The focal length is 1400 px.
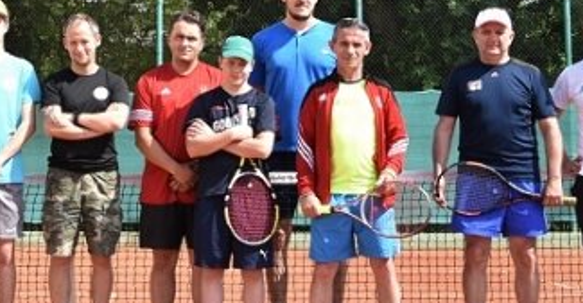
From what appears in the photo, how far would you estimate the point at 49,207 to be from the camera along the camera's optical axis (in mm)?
6990

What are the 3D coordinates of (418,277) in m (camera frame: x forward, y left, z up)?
(12.53, -1.12, -1.11)

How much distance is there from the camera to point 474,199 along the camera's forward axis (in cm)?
686

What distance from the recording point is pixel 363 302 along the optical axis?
399 inches

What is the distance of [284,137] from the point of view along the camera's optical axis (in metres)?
7.03

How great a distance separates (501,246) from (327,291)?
862cm

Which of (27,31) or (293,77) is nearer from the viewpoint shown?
(293,77)

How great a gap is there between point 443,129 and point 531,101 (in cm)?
45

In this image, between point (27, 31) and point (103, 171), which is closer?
point (103, 171)

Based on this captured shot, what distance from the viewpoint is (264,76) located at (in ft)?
23.5

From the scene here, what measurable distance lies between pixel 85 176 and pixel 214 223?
0.74 m

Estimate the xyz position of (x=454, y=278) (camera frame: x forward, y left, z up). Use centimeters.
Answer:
(1256, -143, -112)

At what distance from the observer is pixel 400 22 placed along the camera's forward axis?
52.2ft

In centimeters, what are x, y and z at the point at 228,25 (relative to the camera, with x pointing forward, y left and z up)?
(1695, 76, 152)

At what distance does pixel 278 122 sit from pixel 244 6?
9626 millimetres

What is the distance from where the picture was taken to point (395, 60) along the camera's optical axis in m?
15.9

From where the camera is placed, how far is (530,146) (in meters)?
7.05

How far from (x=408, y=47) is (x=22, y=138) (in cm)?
936

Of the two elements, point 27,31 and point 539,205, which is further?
point 27,31

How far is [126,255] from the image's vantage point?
45.5 feet

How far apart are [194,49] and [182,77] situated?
171 mm
